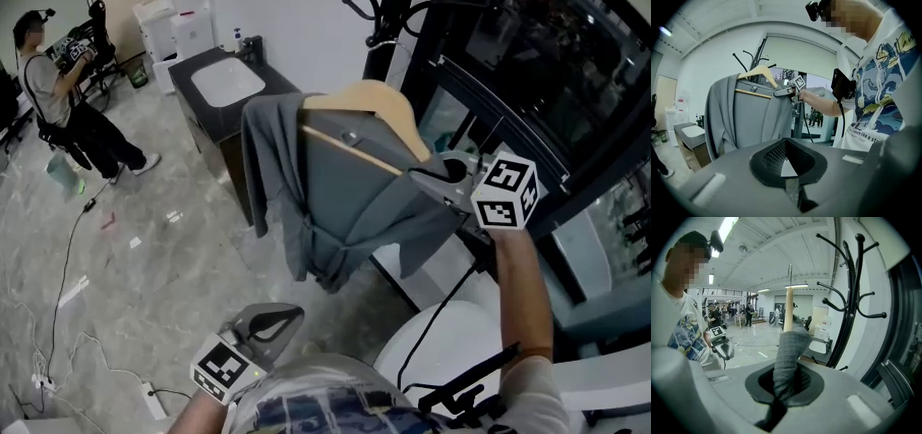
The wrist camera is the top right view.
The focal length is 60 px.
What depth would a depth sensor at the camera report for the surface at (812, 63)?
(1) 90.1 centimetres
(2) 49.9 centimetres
1
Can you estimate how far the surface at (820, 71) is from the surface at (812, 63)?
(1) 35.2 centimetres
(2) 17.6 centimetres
2
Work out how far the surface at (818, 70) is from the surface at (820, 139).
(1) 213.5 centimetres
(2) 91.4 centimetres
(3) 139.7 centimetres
3
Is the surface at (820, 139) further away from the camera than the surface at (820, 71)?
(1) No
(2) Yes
2
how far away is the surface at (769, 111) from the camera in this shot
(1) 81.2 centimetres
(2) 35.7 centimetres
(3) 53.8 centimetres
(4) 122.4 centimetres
2
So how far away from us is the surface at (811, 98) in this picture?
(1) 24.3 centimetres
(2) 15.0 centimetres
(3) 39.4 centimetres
3
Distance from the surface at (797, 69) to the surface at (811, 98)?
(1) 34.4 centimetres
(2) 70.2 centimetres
2
